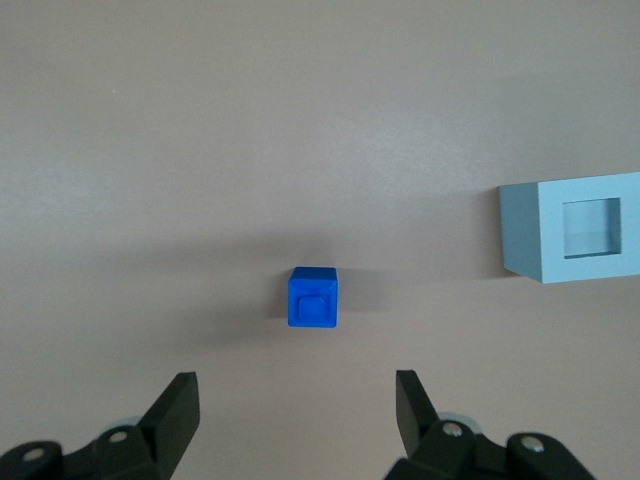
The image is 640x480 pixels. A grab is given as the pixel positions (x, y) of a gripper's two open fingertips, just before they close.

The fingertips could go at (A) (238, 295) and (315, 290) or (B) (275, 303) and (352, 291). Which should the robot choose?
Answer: B

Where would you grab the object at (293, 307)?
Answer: [[279, 296], [347, 297]]

